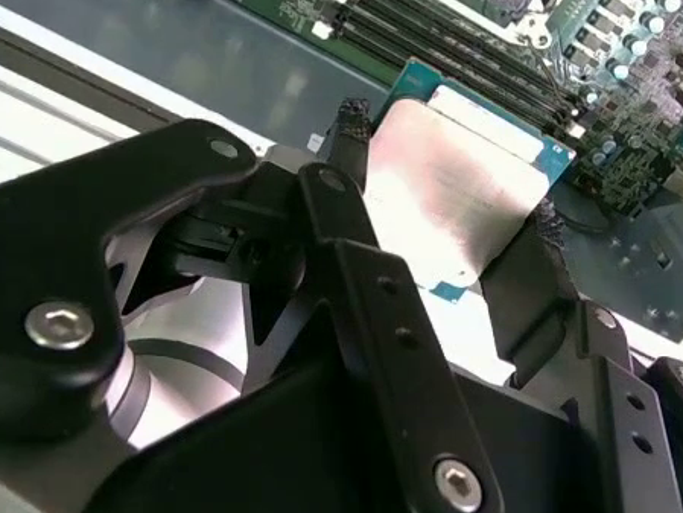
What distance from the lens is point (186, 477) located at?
61 mm

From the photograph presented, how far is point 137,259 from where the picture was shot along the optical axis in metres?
0.093

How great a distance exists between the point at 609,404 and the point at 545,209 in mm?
70

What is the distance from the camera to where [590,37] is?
30.9 cm

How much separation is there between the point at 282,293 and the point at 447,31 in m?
0.256

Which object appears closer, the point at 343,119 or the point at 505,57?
the point at 343,119

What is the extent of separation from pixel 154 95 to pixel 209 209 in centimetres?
11.4

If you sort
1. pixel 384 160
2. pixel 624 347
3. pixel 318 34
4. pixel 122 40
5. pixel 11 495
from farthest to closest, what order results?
pixel 318 34 > pixel 122 40 > pixel 384 160 > pixel 624 347 > pixel 11 495

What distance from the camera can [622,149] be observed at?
0.343 m

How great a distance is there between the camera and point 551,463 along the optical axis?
0.079 meters

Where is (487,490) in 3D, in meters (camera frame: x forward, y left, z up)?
(0.063, -0.015, -0.025)

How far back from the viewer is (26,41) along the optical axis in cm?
19.3

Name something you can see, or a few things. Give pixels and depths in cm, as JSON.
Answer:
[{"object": "cpu", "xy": [460, 189], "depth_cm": 14.0}]

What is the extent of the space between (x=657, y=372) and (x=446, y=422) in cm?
6.1

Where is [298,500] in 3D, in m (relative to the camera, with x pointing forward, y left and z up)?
(0.063, 0.004, -0.025)

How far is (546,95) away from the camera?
33.0 cm

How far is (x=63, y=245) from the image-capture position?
76mm

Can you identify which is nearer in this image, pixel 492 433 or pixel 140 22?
pixel 492 433
